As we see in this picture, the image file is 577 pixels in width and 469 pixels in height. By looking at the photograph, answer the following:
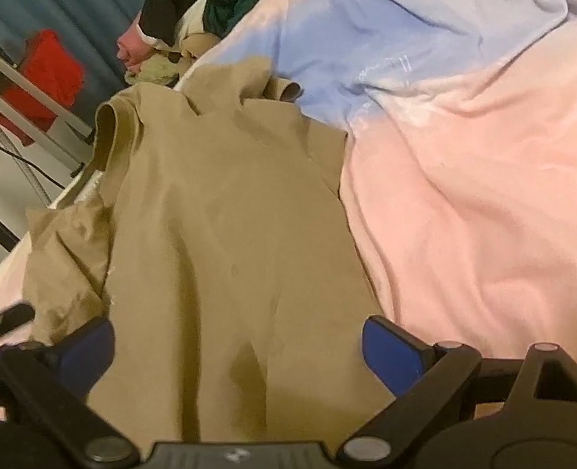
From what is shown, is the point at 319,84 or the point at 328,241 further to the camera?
the point at 319,84

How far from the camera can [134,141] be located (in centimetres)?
42.5

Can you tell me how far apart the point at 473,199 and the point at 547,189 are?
0.038 m

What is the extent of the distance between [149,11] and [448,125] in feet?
3.413

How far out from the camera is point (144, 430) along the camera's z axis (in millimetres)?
229

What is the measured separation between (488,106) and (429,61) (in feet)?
0.217

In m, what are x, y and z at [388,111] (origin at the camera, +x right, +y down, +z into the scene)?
(0.065, -0.078, 0.271)

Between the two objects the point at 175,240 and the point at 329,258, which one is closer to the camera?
the point at 329,258

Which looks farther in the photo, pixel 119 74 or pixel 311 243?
pixel 119 74

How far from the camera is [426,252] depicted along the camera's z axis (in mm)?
205

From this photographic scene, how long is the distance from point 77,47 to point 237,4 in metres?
0.640

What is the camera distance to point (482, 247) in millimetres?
186

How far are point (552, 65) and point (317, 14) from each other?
0.251 m

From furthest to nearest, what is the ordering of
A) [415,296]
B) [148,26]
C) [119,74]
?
1. [119,74]
2. [148,26]
3. [415,296]

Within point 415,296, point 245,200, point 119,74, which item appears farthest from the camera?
point 119,74

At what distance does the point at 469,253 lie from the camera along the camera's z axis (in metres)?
0.190

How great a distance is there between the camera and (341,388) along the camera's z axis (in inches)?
7.04

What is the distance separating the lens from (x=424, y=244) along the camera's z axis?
0.686ft

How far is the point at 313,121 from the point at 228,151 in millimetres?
66

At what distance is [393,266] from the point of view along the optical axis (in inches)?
8.30

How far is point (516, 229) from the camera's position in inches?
6.95

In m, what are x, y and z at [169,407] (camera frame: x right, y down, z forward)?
(-0.065, 0.098, 0.229)

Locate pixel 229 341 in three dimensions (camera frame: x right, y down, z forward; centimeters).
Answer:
(-3.2, 5.9, 23.8)
